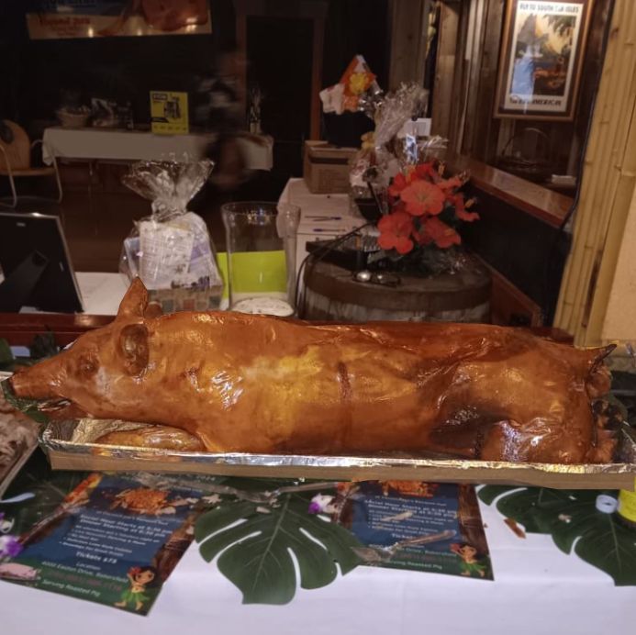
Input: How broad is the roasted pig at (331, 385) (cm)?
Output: Roughly 24.7 centimetres.
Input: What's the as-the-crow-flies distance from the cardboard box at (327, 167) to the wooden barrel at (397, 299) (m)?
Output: Best guess: 2.098 metres.
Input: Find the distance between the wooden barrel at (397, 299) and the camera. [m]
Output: The wooden barrel at (397, 299) sits about 2.343 metres away.
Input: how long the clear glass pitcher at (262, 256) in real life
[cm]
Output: That's around 31.1 centimetres.
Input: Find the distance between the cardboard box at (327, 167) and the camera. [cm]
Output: 432.9 centimetres.
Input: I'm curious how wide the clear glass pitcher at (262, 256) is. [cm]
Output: Looks like 18.6 centimetres.
